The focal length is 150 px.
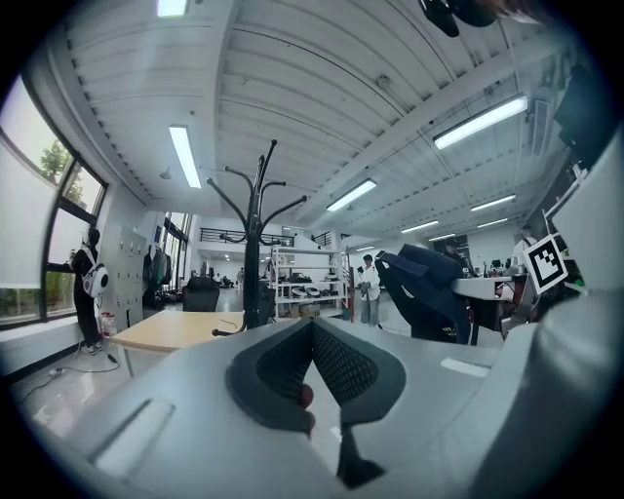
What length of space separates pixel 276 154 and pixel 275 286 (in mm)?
2450

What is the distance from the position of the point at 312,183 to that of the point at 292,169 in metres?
0.523

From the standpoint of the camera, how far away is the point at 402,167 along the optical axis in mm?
1983

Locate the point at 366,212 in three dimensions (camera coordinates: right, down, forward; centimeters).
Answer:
(147.6, -93.5, 373.6)

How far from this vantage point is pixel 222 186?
244.3 cm

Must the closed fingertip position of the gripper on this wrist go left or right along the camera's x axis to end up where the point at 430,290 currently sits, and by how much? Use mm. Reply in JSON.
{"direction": "right", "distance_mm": 190}

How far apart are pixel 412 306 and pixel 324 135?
197.5 centimetres

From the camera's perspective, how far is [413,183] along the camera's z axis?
2.360 meters

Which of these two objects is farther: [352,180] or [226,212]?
[226,212]

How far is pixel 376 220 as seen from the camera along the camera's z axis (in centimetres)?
420.5

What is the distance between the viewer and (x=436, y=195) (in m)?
2.625

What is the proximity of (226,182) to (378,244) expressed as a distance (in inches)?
194.93

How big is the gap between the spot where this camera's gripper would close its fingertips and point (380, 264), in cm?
20.4

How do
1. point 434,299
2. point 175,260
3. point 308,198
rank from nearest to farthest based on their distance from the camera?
1. point 434,299
2. point 308,198
3. point 175,260

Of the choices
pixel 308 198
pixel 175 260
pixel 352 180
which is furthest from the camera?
pixel 175 260

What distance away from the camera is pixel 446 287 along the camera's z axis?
0.621 ft

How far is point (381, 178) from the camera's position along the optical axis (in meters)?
2.329

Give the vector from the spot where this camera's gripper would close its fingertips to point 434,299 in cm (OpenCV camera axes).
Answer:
(19.6, 3.3, 8.3)

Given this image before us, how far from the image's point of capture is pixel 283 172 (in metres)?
2.240

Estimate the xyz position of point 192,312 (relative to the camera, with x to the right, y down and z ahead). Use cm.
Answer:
(-136.6, 74.8, 134.7)

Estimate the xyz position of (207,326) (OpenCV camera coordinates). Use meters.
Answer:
(-0.905, 0.685, 1.037)

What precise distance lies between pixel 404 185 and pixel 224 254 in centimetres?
611.0

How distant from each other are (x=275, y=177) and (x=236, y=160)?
70.9cm

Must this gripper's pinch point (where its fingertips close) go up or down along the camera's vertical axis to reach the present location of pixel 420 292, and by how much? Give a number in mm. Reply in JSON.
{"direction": "down", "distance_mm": 23}

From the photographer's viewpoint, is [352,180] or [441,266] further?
[352,180]

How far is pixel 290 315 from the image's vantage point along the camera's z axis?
3.255m

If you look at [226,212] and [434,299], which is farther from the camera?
[226,212]
